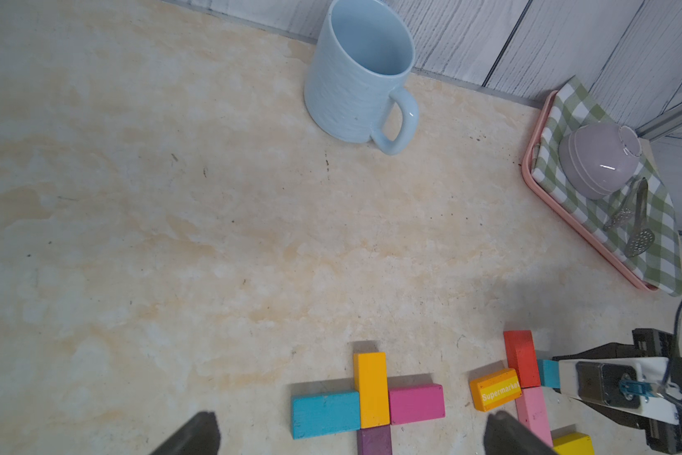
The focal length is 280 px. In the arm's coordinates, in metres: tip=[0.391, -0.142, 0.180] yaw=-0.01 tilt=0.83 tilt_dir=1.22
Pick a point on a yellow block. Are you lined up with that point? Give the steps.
Yellow block: at (368, 362)
Where the gripper would land if lowered vertically: (277, 375)
Offset right in the image ≈ 0.081 m
Offset up in the image ≈ 0.010 m
Image right, in the arm's axes = (cos(yaw), sin(yaw)) = (cos(-0.01), sin(-0.01)) = (1.000, -0.010)
Image up, in the arm's axes = (-sin(yaw), cos(yaw)) = (0.010, 1.000)
Move = offset right * image right + offset up * image up = 0.081 * (1.000, -0.010) + 0.010 * (0.010, 1.000) = (0.081, 0.009) m
Target = tip + move = (0.391, -0.142) + (0.081, 0.009) = (0.472, -0.133) m
Length of the move = sqrt(0.081^2 + 0.009^2) = 0.081 m
Lined up (within 0.02 m)? 0.081 >= 0.02, so no
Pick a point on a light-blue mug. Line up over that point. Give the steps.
Light-blue mug: at (371, 88)
Where the gripper would land if lowered vertically: (277, 375)
Offset right in the image ≈ 0.061 m
Offset up in the image ≈ 0.242 m
Image right, in the arm's axes = (cos(yaw), sin(yaw)) = (cos(-0.01), sin(-0.01)) = (1.000, -0.010)
Image up, in the arm's axes = (-sin(yaw), cos(yaw)) = (0.010, 1.000)
Move = offset right * image right + offset up * image up = 0.061 * (1.000, -0.010) + 0.242 * (0.010, 1.000) = (0.063, 0.241) m
Target = tip + move = (0.391, -0.142) + (0.063, 0.241) = (0.454, 0.099) m
Length of the move = sqrt(0.063^2 + 0.241^2) = 0.249 m
Lined up before moving (within 0.02 m)? 0.249 >= 0.02, so no
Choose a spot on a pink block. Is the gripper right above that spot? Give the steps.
Pink block: at (418, 401)
Where the gripper would land if lowered vertically: (277, 375)
Offset right in the image ≈ 0.132 m
Offset up in the image ≈ -0.024 m
Image right, in the arm's axes = (cos(yaw), sin(yaw)) = (cos(-0.01), sin(-0.01)) = (1.000, -0.010)
Image up, in the arm's axes = (-sin(yaw), cos(yaw)) = (0.010, 1.000)
Move = offset right * image right + offset up * image up = 0.132 * (1.000, -0.010) + (-0.024) * (0.010, 1.000) = (0.132, -0.025) m
Target = tip + move = (0.391, -0.142) + (0.132, -0.025) = (0.523, -0.167) m
Length of the move = sqrt(0.132^2 + (-0.025)^2) = 0.134 m
Lined up (within 0.02 m)? 0.134 >= 0.02, so no
